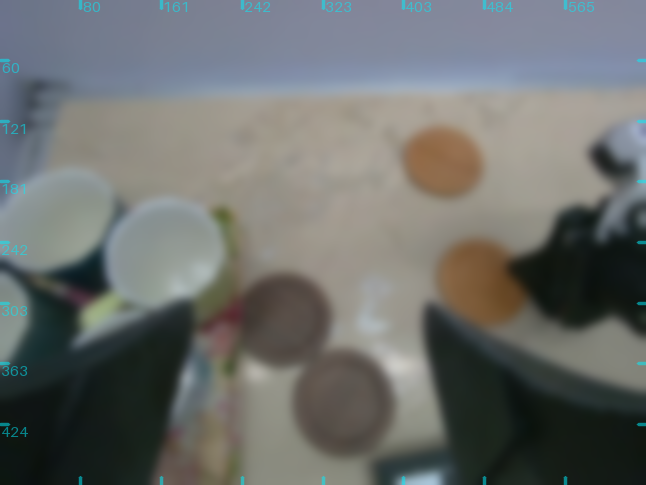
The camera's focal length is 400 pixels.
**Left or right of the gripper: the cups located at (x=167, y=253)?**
left

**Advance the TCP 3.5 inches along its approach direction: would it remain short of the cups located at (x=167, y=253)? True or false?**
true

